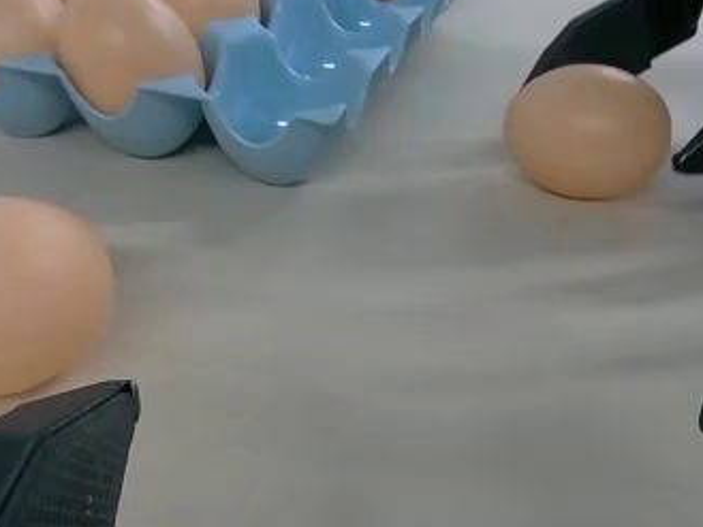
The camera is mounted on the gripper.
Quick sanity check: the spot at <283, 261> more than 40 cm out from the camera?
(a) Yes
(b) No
b
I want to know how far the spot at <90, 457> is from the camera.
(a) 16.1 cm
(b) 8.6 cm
b
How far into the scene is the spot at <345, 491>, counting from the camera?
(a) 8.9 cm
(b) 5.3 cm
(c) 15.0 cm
c
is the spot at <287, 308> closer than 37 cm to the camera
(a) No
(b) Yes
b
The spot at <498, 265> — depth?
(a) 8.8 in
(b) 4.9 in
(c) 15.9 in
a
